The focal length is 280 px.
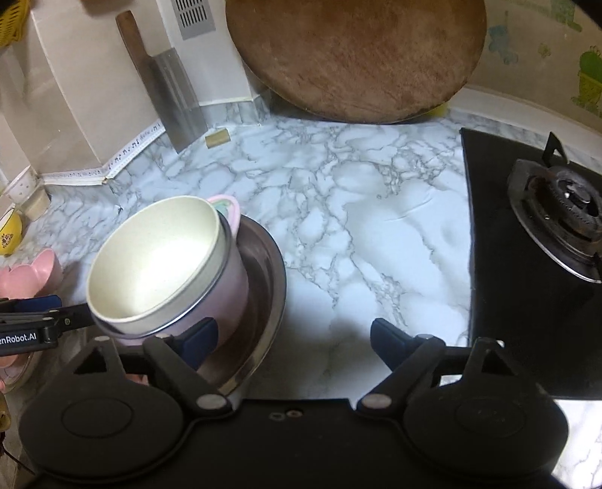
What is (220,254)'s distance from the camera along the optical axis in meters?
0.155

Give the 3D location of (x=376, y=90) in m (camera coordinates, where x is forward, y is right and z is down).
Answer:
(0.363, 0.122, -0.254)

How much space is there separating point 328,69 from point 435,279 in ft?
1.108

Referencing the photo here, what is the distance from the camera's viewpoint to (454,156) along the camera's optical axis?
334mm

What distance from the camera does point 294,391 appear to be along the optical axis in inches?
7.41

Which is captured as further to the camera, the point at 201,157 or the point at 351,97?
the point at 201,157

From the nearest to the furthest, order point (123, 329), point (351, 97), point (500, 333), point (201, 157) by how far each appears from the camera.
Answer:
point (123, 329) < point (500, 333) < point (351, 97) < point (201, 157)

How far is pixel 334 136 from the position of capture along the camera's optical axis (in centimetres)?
40.5

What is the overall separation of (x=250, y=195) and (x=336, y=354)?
0.224 metres

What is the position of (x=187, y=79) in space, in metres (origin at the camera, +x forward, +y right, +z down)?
(0.424, -0.206, -0.336)

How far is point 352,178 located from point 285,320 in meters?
0.198

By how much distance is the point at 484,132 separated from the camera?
358 mm

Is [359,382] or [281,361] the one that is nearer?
[359,382]

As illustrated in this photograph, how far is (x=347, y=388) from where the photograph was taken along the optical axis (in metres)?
0.183

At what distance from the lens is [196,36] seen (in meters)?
0.357

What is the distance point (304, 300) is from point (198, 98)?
1.554ft

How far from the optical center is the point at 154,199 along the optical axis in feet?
1.260

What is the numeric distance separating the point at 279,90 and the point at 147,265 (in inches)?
14.03

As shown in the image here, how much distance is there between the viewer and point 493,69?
12.74 inches

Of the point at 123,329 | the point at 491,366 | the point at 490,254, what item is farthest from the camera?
the point at 490,254

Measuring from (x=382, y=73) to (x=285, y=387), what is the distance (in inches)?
16.42

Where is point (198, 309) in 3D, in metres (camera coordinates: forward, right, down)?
(0.146, -0.054, 0.029)
